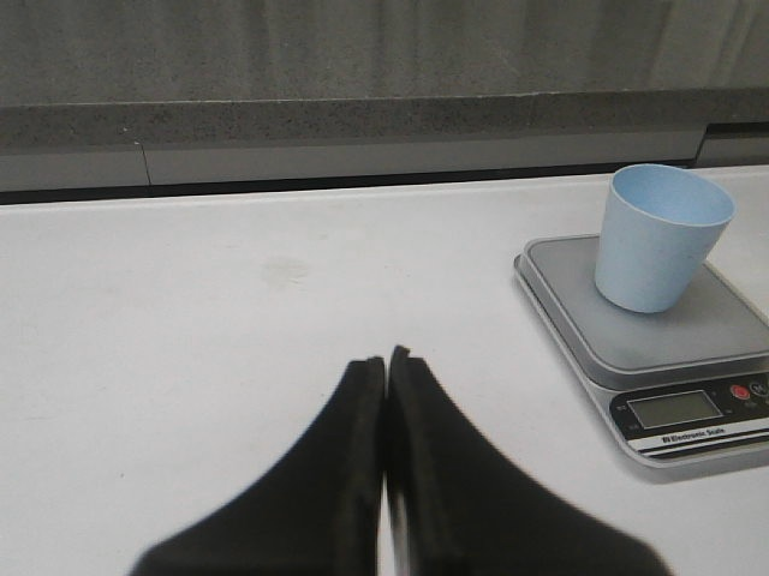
Q1. Rotate the picture 90 degrees anticlockwise: which edge, top or bottom, is the scale near x=674, y=378 now closer to?
A1. top

Q2. Suppose the cup gets bumped rightward in the photo. Does that move it toward the centre?
A2. no

